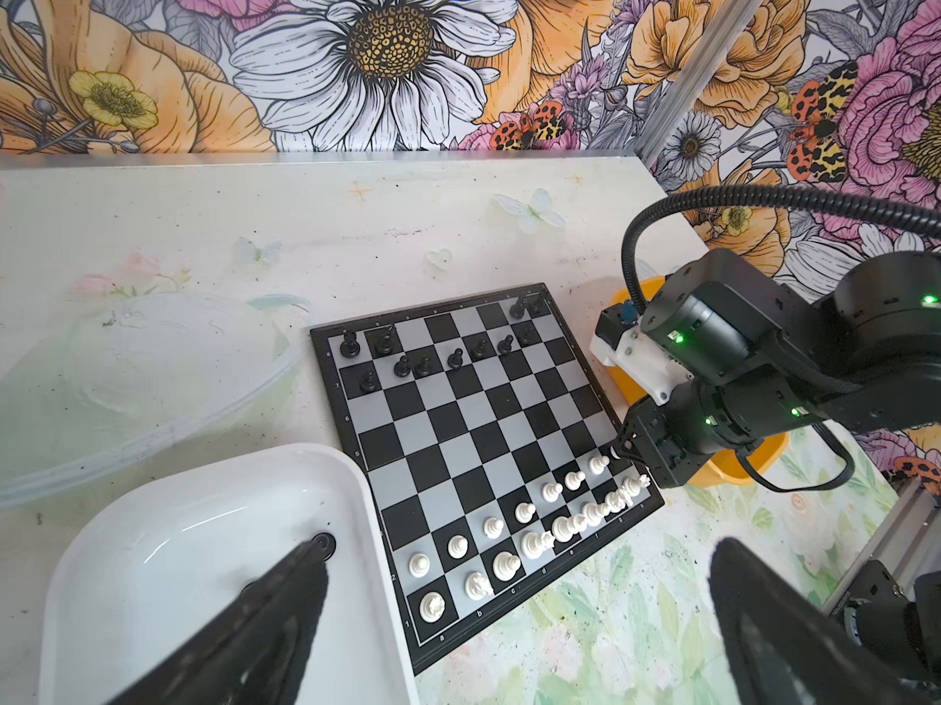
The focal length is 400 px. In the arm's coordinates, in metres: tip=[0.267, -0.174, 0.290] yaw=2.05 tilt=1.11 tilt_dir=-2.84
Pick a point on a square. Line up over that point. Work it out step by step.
Square: at (427, 461)
Going straight down, the gripper lands at: (401, 618)
Offset right in the image ~ 0.004 m
Offset up in the image ~ 0.112 m
Image right, in the arm's axes = (cos(yaw), sin(yaw)) = (cos(2.05), sin(2.05)) = (-0.461, 0.887)
Image up, in the arm's axes = (-sin(yaw), cos(yaw)) = (-0.887, -0.461)
Move = offset right * image right + offset up * image up = 0.004 * (-0.461, 0.887) + 0.112 * (-0.887, -0.461) = (-0.101, -0.048) m
Goal = tip + move = (0.267, -0.174) + (-0.101, -0.048) = (0.166, -0.222) m
Distance to move = sqrt((-0.101)**2 + (-0.048)**2) = 0.112 m
Lined up before the move (within 0.02 m)? 0.112 >= 0.02, so no
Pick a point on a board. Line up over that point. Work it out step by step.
Board: at (459, 442)
Going straight down, the gripper lands at: (401, 618)
Offset right in the image ~ 0.032 m
Offset up in the image ~ 0.132 m
Image right, in the arm's axes = (cos(yaw), sin(yaw)) = (cos(2.05), sin(2.05)) = (-0.461, 0.887)
Image up, in the arm's axes = (-sin(yaw), cos(yaw)) = (-0.887, -0.461)
Move = offset right * image right + offset up * image up = 0.032 * (-0.461, 0.887) + 0.132 * (-0.887, -0.461) = (-0.132, -0.032) m
Goal = tip + move = (0.267, -0.174) + (-0.132, -0.032) = (0.135, -0.206) m
Distance to move = sqrt((-0.132)**2 + (-0.032)**2) = 0.136 m
Lined up before the move (within 0.02 m)? 0.136 >= 0.02, so no
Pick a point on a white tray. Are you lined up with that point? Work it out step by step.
White tray: at (160, 561)
Going straight down, the gripper lands at: (401, 618)
Offset right in the image ~ -0.167 m
Offset up in the image ~ 0.032 m
Image right, in the arm's axes = (cos(yaw), sin(yaw)) = (cos(2.05), sin(2.05)) = (-0.461, 0.887)
Image up, in the arm's axes = (-sin(yaw), cos(yaw)) = (-0.887, -0.461)
Move = offset right * image right + offset up * image up = -0.167 * (-0.461, 0.887) + 0.032 * (-0.887, -0.461) = (0.049, -0.163) m
Goal = tip + move = (0.267, -0.174) + (0.049, -0.163) = (0.316, -0.337) m
Distance to move = sqrt(0.049**2 + (-0.163)**2) = 0.170 m
Lined up (within 0.02 m)? 0.170 >= 0.02, so no
